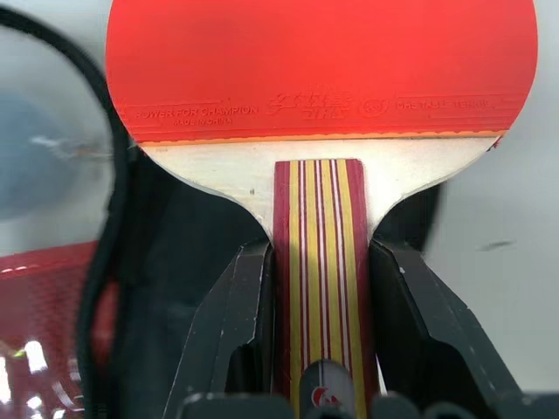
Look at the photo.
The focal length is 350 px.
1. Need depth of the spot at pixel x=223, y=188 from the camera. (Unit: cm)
About 9.7cm from the camera.
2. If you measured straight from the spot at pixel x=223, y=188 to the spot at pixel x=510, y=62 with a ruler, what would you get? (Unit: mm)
Roughly 94mm in a straight line.
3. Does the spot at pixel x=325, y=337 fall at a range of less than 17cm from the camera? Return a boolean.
true
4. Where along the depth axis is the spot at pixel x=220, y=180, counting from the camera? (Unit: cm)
It's about 9.8cm away.
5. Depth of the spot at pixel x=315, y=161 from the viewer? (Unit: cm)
Looks like 9.6cm.
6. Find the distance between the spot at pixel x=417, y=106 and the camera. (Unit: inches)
It's about 4.0in away.
